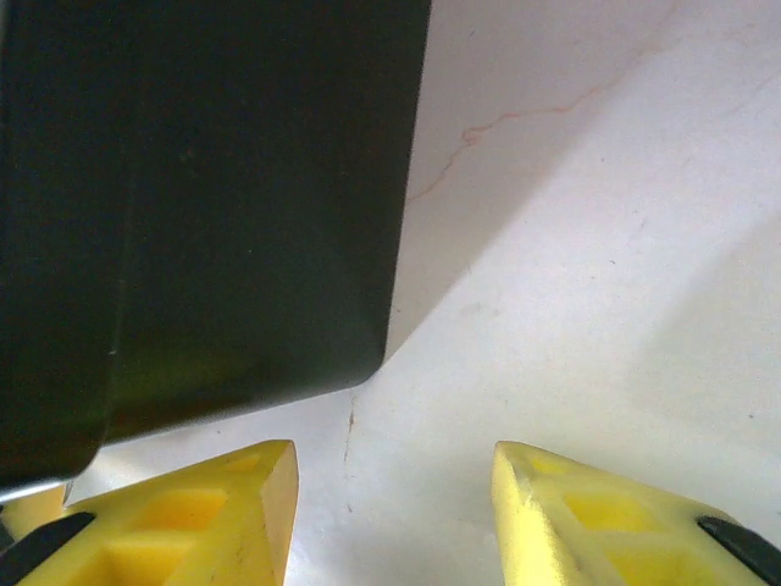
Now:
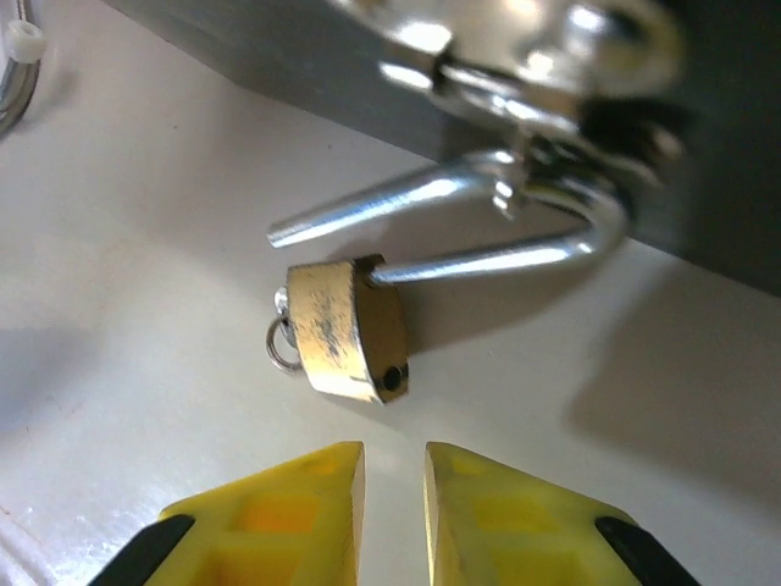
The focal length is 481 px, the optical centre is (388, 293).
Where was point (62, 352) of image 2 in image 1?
out of view
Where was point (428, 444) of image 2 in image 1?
on the gripper
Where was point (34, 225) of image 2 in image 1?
out of view
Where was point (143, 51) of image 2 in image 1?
out of view
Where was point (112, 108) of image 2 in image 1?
out of view
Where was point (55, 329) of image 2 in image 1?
out of view
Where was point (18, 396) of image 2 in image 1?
out of view
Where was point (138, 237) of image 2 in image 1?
out of view
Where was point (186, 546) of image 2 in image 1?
on the gripper
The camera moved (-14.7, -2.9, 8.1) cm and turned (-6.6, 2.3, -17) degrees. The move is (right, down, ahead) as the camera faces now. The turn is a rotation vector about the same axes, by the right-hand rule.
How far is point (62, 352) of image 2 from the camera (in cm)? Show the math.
In image 1: out of view, so can't triangulate
Estimated depth ~ 17.3 cm
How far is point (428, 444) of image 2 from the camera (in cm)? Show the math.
In image 1: it moves with the camera, so can't triangulate
Estimated depth ~ 8.8 cm
